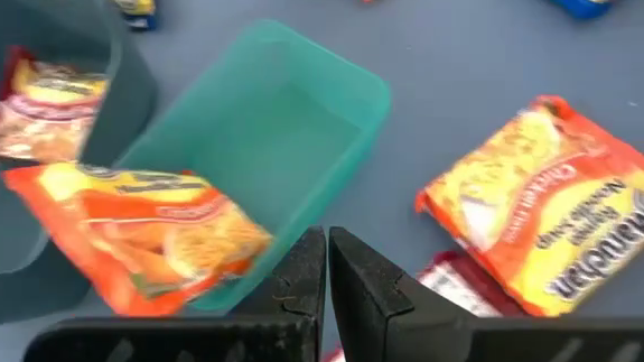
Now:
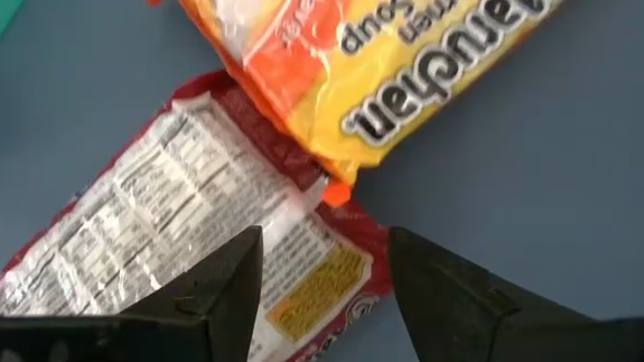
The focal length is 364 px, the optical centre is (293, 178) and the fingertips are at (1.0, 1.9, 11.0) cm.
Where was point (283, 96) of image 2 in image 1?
[507, 269]
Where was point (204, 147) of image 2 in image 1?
[460, 293]
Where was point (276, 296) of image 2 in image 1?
out of view
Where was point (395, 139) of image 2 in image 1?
[578, 298]
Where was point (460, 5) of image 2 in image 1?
[602, 227]
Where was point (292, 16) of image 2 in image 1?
[509, 227]
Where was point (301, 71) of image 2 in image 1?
[516, 256]
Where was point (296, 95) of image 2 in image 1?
[514, 269]
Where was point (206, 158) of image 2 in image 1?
[464, 300]
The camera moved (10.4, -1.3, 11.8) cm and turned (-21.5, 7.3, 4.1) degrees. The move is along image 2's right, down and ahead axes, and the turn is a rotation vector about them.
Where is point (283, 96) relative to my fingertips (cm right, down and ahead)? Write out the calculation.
Same point in image 1: (507, 269)
Lens distortion: small
Without the rotation = (507, 269) rotated by (21.5, -7.3, -4.1) degrees = (447, 116)
Disparity in x = 447 − 283 = 164 px
Pixels from centre = 447 − 293 = 154 px
Depth = (focal length × move right − pixels from centre × move ahead) ÷ disparity = (364 × 10.4 − 154 × 11.8) ÷ 164 = (3785.6 − 1817.2) ÷ 164 = 1968.4 ÷ 164 = 12.0 cm
Right of the camera = (x − centre x) × depth ÷ focal length = (283 − 293) × 12.0 ÷ 364 = -0.3 cm
Down from the camera = (y − centre y) × depth ÷ focal length = (96 − 178) × 12.0 ÷ 364 = -2.7 cm
From the fingertips = (right, down, depth) − fingertips = (-0.3, -2.7, 12.0) − (1.0, 1.9, 11.0) = (-1.3, -4.6, 1.0) cm
If I closed now, would that point be between the fingertips? no
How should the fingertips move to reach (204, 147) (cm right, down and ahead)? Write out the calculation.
Same point in image 1: (460, 293)
Lens distortion: small
Without the rotation = (460, 293) rotated by (21.5, -7.3, -4.1) degrees = (404, 141)
Disparity in x = 404 − 204 = 200 px
Pixels from centre = 404 − 293 = 111 px
Depth = (focal length × move right − pixels from centre × move ahead) ÷ disparity = (364 × 10.4 − 111 × 11.8) ÷ 200 = (3785.6 − 1309.8) ÷ 200 = 2475.8 ÷ 200 = 12.4 cm
Right of the camera = (x − centre x) × depth ÷ focal length = (204 − 293) × 12.4 ÷ 364 = -3.0 cm
Down from the camera = (y − centre y) × depth ÷ focal length = (147 − 178) × 12.4 ÷ 364 = -1.1 cm
From the fingertips = (right, down, depth) − fingertips = (-3.0, -1.1, 12.4) − (1.0, 1.9, 11.0) = (-4.0, -3.0, 1.4) cm
If I closed now, would that point be between the fingertips? no
